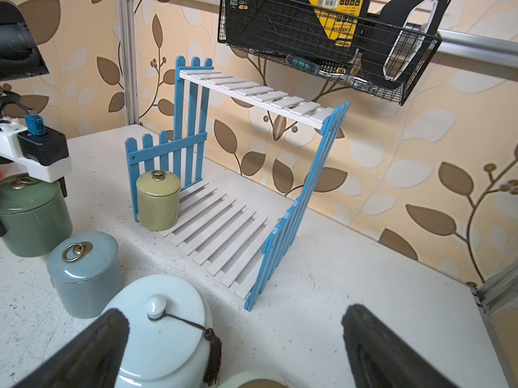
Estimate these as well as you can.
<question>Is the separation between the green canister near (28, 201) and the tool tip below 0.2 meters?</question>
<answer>No.</answer>
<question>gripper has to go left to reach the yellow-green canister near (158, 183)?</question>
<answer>Yes.</answer>
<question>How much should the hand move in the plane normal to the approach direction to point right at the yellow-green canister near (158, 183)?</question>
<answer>13.7 centimeters to the left; 7.7 centimeters down.</answer>
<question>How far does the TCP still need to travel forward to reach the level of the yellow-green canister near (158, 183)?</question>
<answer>~31.1 centimeters.</answer>
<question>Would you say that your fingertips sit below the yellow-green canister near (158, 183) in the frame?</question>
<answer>Yes.</answer>
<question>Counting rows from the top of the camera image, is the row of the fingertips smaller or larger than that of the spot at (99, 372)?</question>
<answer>Smaller.</answer>
